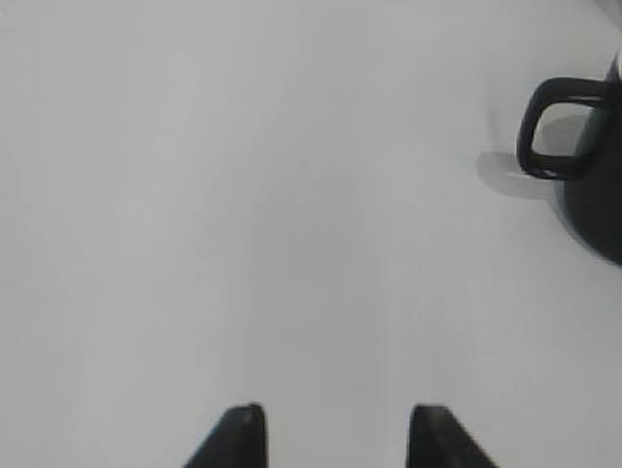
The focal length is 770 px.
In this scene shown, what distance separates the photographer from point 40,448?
0.309 m

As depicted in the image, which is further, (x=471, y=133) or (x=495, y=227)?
(x=471, y=133)

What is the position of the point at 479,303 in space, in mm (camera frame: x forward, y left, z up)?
(353, -77, -32)

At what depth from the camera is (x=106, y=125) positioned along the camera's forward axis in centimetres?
44.6

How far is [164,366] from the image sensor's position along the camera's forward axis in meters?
0.334

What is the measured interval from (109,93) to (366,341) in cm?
23.1

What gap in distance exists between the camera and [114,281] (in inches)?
14.45

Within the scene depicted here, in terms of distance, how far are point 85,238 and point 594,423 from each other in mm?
249

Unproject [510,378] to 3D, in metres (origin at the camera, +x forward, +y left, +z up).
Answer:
(0.326, -0.084, -0.061)

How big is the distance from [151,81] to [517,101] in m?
0.218

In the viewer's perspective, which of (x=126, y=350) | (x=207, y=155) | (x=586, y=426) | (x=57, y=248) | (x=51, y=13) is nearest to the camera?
(x=586, y=426)

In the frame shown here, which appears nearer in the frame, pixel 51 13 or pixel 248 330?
pixel 248 330

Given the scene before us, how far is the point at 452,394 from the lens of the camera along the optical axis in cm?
32.1

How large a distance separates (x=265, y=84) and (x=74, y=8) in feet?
0.513

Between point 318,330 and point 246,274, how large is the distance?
0.047m

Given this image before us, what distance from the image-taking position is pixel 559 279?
361 millimetres

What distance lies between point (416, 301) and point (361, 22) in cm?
23.2

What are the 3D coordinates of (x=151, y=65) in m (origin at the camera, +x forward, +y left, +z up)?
(0.484, 0.098, 0.104)

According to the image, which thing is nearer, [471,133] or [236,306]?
[236,306]

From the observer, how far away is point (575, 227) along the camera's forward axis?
1.255ft

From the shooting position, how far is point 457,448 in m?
0.100

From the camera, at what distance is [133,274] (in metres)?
0.370

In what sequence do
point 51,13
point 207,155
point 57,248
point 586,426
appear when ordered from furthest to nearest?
point 51,13 > point 207,155 > point 57,248 > point 586,426
